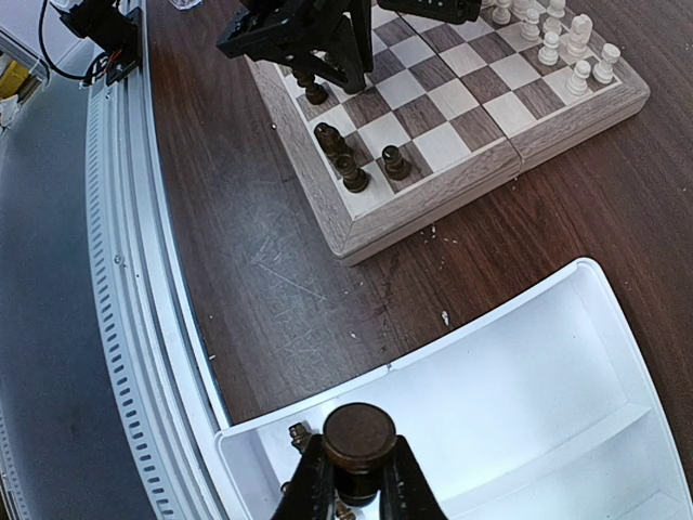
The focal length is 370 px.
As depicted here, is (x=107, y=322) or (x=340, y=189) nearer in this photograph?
(x=340, y=189)

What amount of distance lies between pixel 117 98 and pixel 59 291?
0.27 meters

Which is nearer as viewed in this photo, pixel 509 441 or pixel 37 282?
pixel 509 441

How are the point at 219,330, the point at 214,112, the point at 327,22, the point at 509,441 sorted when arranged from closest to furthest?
the point at 327,22, the point at 509,441, the point at 219,330, the point at 214,112

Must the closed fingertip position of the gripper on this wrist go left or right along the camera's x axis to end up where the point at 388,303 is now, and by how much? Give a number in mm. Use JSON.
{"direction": "right", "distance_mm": 23}

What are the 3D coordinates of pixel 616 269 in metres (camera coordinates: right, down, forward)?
(0.184, 0.008, 0.210)

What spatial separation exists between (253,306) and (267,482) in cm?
13.7

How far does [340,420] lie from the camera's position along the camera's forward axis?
0.08m

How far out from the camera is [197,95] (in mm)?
358

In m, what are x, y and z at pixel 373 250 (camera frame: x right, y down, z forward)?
(0.014, -0.004, 0.251)

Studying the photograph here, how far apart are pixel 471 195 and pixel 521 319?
0.291 feet

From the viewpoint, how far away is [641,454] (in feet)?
0.56

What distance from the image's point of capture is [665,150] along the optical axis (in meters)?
0.21

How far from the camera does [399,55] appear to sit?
26.7 cm

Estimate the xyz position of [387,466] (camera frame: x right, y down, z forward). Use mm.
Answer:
(8, 47, 74)

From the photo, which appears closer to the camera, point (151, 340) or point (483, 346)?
point (483, 346)

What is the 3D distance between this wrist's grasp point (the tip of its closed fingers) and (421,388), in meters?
0.14

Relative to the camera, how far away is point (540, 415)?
0.658ft

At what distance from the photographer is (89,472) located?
0.28m

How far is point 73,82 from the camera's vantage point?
0.48 meters

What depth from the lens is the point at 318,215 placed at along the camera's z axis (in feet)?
0.83

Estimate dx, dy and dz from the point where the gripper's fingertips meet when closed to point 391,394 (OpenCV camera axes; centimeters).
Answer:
(2.4, 3.6, 13.8)

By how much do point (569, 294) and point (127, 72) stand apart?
0.59 meters

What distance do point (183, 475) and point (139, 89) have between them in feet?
1.51

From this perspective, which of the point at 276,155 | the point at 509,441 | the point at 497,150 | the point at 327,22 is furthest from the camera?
the point at 276,155

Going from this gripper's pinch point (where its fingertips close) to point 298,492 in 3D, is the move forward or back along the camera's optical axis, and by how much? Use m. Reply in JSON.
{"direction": "back", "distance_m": 0.026}

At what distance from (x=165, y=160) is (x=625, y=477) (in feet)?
1.61
